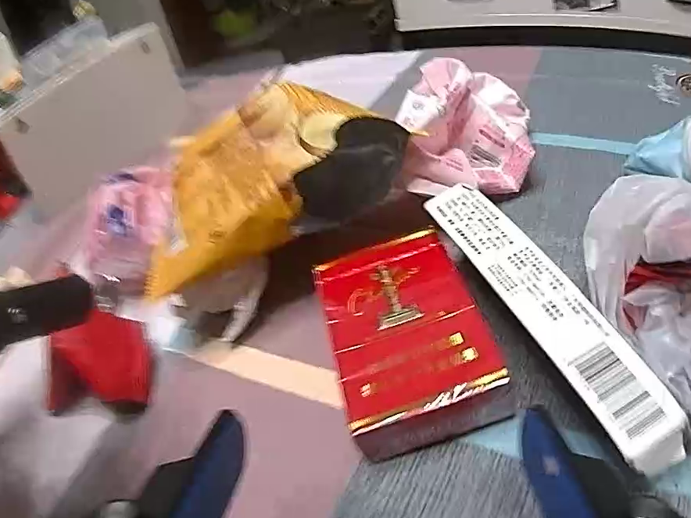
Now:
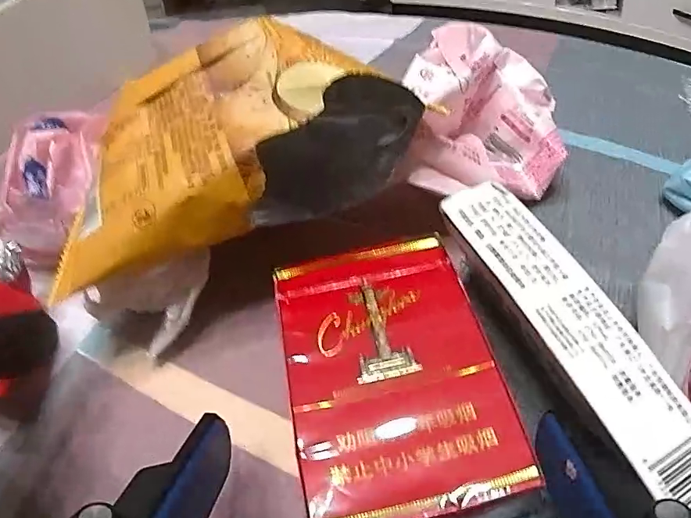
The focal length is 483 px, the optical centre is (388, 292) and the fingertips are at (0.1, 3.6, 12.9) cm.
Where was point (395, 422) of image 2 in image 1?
[406, 351]
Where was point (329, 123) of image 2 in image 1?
[342, 155]
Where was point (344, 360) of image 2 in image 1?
[368, 317]
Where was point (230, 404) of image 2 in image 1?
[291, 368]
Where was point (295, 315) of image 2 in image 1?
[331, 292]
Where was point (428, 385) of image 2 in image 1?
[428, 325]
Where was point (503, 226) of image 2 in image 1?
[468, 213]
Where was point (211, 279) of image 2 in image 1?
[270, 277]
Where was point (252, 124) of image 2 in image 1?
[286, 161]
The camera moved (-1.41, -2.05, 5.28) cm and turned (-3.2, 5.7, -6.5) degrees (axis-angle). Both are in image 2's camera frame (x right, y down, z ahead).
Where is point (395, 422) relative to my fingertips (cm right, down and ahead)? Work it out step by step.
In image 1: (406, 351)
Lens distortion: small
Without the rotation = (406, 351) rotated by (3.2, -5.7, 6.5) degrees = (353, 323)
Disparity in y = 323 - 422 = -99 px
Pixels from centre = 323 - 292 = 31 px
Depth = (focal length * move down - pixels from centre * move ahead) / disparity = (483 * (-2.05) - 31 * 5.28) / (-99) = (-990.15 - 163.68) / (-99) = -1153.83 / (-99) = 11.7 cm
Right of the camera = (x - centre x) * depth / focal length = (395 - 388) * 11.7 / 483 = 0.2 cm
Down from the camera = (y - centre y) * depth / focal length = (422 - 292) * 11.7 / 483 = 3.1 cm
From the fingertips = (right, down, depth) - fingertips = (0.2, 3.1, 11.7) - (0.1, 3.6, 12.9) = (0.1, -0.5, -1.2) cm
Between the fingers? yes
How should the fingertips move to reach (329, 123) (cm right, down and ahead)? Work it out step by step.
In image 1: (342, 155)
Lens distortion: small
Without the rotation = (342, 155) rotated by (3.2, -5.7, 6.5) degrees = (310, 116)
Disparity in x = 310 - 329 = -19 px
Pixels from centre = 310 - 388 = -78 px
Depth = (focal length * move right - pixels from centre * move ahead) / disparity = (483 * (-1.41) - (-78) * 5.28) / (-19) = (-681.03 - (-411.84)) / (-19) = -269.19 / (-19) = 14.2 cm
Right of the camera ~ -1.8 cm
Down from the camera ~ -5.2 cm
From the fingertips = (right, down, depth) - fingertips = (-1.8, -5.2, 14.2) - (0.1, 3.6, 12.9) = (-1.9, -8.8, 1.3) cm
Between the fingers? no
